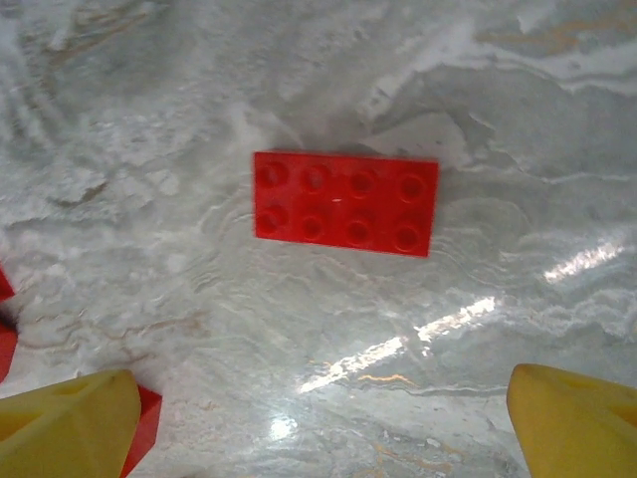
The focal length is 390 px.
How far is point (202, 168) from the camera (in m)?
0.17
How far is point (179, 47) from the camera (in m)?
0.15
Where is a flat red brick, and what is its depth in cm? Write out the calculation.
Position in the image: (343, 202)
Edge pixels: (253, 197), (434, 209)
Size in pixels = √((434 − 253)² + (209 − 197)²) = 181 px
True size ≈ 6.3 cm
Distance from the camera = focal length × true size ÷ size in pixels = 390 × 6.3 ÷ 181 = 13.6 cm
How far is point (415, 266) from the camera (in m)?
0.15
